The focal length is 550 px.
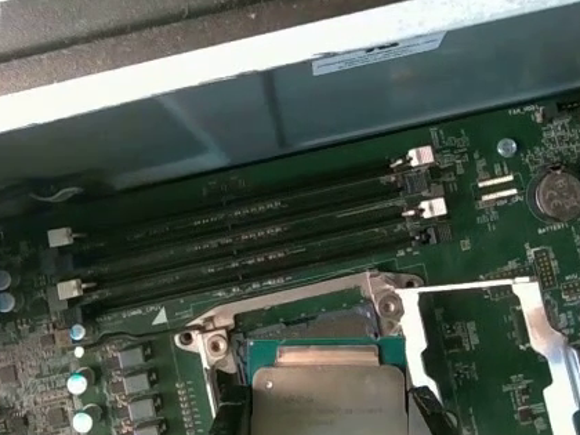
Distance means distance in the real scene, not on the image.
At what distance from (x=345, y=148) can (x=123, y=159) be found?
0.088 meters

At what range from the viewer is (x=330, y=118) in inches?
7.07

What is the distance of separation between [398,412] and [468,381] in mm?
87

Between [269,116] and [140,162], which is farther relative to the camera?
[140,162]

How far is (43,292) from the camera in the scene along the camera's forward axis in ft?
0.748

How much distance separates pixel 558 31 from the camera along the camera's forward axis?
0.136 metres

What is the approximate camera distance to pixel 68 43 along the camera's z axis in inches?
3.08

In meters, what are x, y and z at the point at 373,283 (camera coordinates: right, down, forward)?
(0.034, 0.027, 0.221)

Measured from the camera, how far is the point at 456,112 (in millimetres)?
221

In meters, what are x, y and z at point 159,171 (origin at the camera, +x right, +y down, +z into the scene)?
(-0.052, -0.018, 0.220)

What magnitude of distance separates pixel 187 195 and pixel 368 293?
0.276 ft

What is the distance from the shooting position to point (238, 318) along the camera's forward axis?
0.733 ft

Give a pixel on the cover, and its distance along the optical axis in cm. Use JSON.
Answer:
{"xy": [546, 330], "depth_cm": 16.8}

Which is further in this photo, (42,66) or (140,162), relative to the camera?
(140,162)

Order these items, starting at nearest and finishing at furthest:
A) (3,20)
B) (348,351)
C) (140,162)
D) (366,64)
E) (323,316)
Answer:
(3,20)
(366,64)
(348,351)
(140,162)
(323,316)

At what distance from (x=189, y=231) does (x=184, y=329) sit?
0.040 meters

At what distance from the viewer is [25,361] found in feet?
0.745

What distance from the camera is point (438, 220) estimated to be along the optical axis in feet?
0.731
